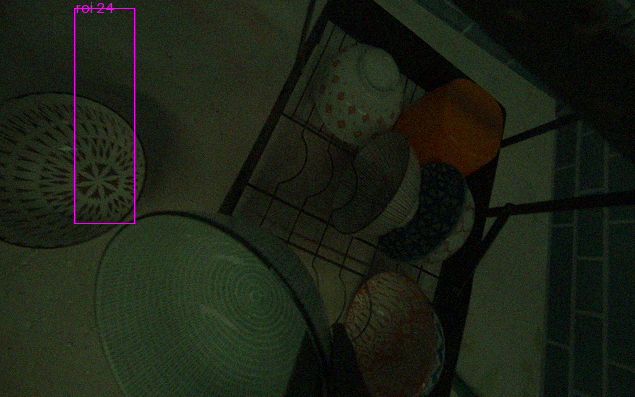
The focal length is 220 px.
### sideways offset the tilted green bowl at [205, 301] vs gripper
6.7 cm to the left

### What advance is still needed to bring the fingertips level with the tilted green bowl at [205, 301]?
About 3.2 cm

